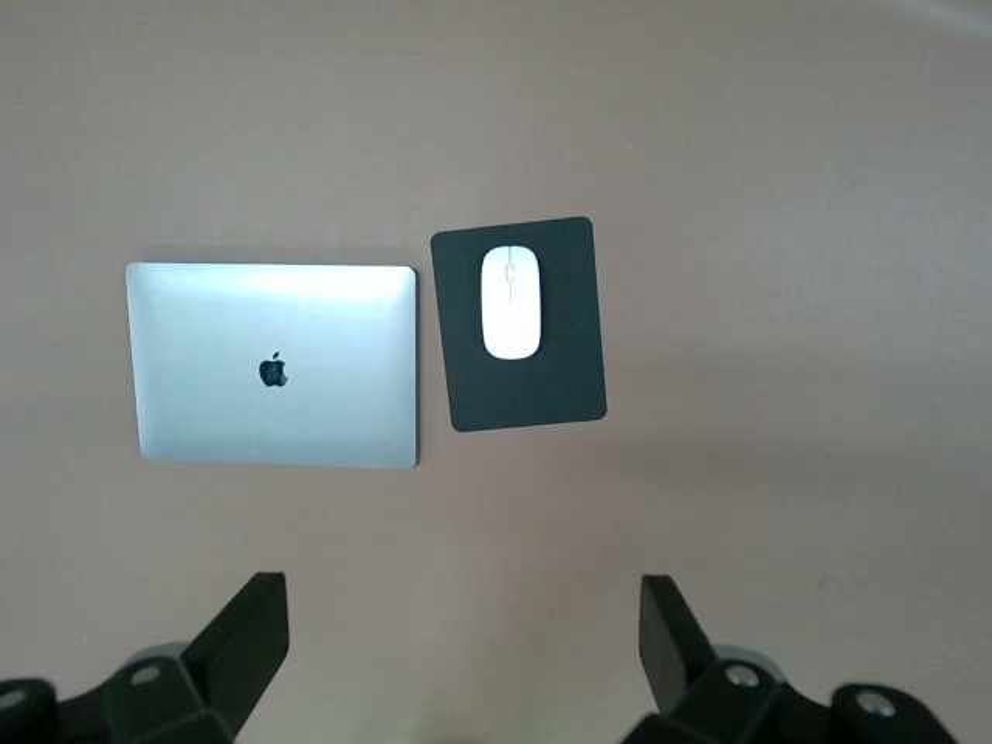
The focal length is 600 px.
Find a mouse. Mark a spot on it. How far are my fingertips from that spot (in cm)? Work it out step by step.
Where the fingertips would meet: pixel (463, 605), depth ≈ 16.4 cm
Mouse: pixel (509, 299), depth ≈ 59.6 cm
Ahead = object depth - fingertip depth = 59.6 - 16.4 = 43.2 cm
Right of the fingertips ≈ 1.9 cm
Down from the fingertips ≈ -14.0 cm
Distance = √(ahead² + right² + down²) = √(43.2² + 1.9² + (-14.0)²) = 45.5 cm
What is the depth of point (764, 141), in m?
0.582
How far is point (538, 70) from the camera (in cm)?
57.9
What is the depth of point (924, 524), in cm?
63.5
